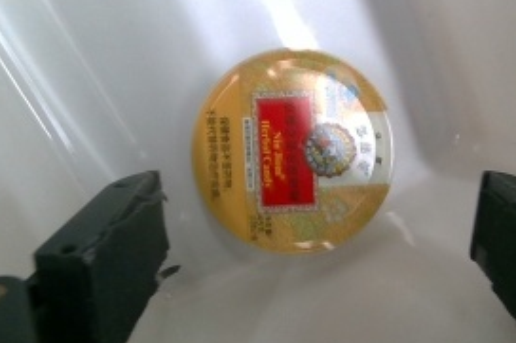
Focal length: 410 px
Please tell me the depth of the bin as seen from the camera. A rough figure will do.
roughly 15 centimetres

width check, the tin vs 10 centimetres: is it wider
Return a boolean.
false

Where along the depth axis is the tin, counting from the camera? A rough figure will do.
roughly 15 centimetres

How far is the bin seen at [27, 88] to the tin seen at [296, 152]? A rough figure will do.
roughly 10 centimetres

